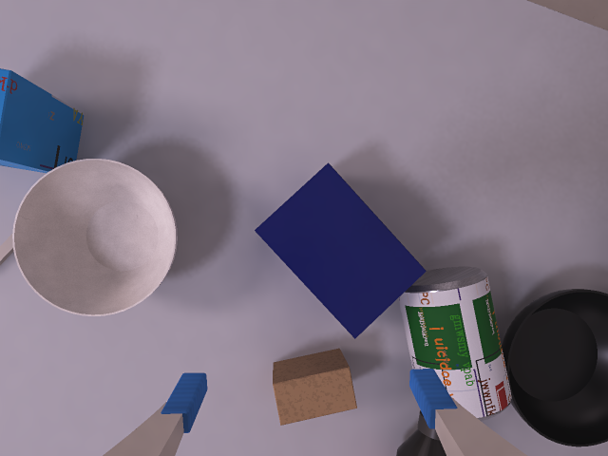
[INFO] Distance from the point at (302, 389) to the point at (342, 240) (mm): 123
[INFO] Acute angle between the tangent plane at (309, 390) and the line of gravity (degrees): 90
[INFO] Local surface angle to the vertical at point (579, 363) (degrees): 90
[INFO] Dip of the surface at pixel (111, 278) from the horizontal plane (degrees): 49
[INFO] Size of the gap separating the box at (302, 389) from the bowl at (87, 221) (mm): 117
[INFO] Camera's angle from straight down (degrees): 4
